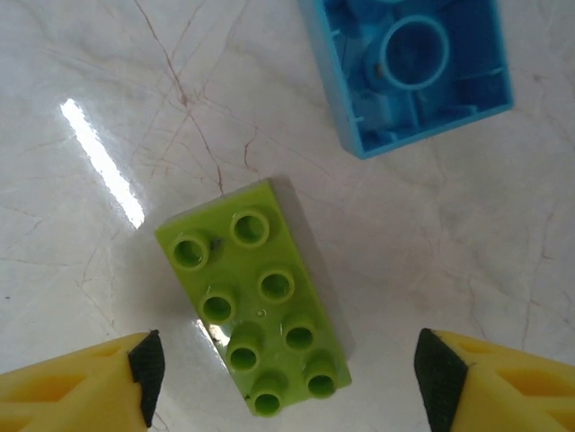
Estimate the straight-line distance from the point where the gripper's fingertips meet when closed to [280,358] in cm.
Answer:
0.7

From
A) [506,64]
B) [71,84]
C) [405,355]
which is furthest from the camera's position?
[405,355]

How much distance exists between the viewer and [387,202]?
0.097 meters

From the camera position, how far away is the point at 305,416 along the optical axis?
116 mm

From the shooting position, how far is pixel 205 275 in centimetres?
9.1

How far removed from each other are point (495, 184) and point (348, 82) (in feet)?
0.164

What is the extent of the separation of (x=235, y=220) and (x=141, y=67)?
0.044 meters

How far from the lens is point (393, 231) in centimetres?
9.9

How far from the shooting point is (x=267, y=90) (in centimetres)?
8.8

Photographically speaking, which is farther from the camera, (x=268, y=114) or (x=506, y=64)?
(x=268, y=114)

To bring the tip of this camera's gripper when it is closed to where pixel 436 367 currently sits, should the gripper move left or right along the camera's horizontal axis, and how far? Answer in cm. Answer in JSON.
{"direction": "right", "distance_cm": 3.4}

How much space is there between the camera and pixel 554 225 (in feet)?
0.325

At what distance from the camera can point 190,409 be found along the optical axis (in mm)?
115

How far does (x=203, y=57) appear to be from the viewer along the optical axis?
8.6cm

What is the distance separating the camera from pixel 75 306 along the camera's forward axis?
0.104m

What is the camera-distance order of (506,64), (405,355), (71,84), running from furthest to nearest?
(405,355), (71,84), (506,64)

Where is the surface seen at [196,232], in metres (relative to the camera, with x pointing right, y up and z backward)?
(-0.022, -0.004, -0.088)

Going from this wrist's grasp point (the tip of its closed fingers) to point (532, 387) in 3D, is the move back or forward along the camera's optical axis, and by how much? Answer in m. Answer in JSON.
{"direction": "back", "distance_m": 0.023}

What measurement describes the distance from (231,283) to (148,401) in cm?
3.4

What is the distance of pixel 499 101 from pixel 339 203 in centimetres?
4.3

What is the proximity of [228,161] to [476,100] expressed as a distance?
0.059 metres

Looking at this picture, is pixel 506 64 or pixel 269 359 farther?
pixel 269 359

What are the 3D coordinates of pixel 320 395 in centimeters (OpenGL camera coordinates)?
(1.0, -5.0, -9.8)

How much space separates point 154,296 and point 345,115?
0.075 meters

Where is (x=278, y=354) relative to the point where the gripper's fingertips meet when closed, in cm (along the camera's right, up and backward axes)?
(-0.3, -0.3, -0.5)

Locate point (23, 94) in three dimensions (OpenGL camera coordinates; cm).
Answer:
(-6.5, 3.1, -8.7)
